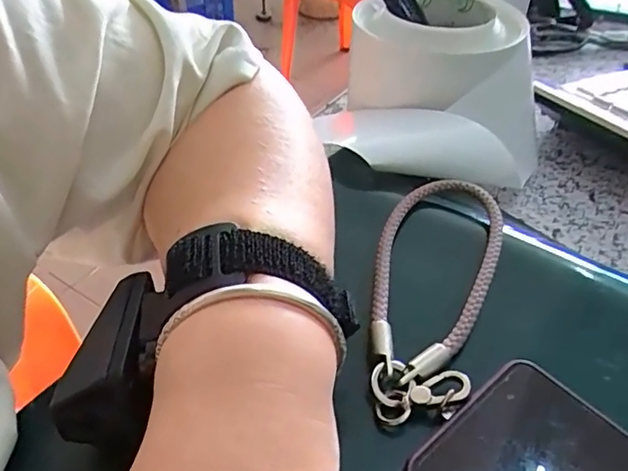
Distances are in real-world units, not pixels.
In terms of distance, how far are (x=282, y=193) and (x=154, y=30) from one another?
105 millimetres

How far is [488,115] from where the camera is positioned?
455 millimetres

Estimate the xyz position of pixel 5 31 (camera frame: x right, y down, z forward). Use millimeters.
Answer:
(-111, -74, 197)

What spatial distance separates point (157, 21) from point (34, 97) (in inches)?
2.96

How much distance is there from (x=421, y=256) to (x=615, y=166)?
0.754 feet

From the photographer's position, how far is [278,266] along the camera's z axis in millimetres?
187

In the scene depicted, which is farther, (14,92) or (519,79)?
(519,79)

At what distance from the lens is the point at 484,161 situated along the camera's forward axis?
1.233 ft

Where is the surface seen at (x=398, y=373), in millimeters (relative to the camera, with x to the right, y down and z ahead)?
(36, 59, 234)

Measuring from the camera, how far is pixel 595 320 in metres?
0.262

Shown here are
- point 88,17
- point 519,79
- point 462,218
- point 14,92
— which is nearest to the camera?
point 14,92

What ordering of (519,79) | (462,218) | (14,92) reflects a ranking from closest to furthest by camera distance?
(14,92) → (462,218) → (519,79)

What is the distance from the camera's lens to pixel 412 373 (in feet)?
0.761

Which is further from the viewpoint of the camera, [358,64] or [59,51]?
[358,64]

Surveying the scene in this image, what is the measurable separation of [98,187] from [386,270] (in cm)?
14.4

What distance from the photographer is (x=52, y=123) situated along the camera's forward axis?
0.691ft

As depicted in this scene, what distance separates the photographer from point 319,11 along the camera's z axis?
1997 mm

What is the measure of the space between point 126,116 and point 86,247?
106 mm

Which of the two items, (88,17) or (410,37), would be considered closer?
(88,17)

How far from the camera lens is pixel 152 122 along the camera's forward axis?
9.62 inches

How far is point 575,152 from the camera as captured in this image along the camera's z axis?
439mm

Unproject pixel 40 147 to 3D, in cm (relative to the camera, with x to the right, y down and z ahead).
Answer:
(-10.4, -3.4, 20.8)
